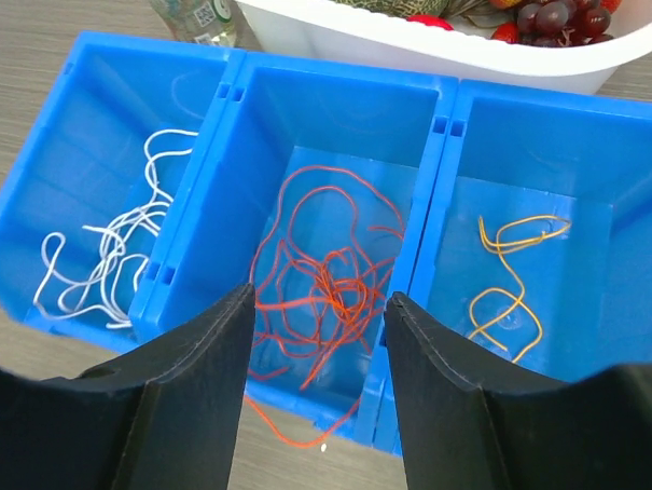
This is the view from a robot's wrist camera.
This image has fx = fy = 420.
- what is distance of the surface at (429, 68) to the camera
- 266 millimetres
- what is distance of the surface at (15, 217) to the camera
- 309 millimetres
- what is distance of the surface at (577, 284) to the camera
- 323 millimetres
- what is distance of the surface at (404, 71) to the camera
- 273 millimetres
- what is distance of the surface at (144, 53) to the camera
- 324 millimetres
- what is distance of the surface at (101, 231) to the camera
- 368 millimetres
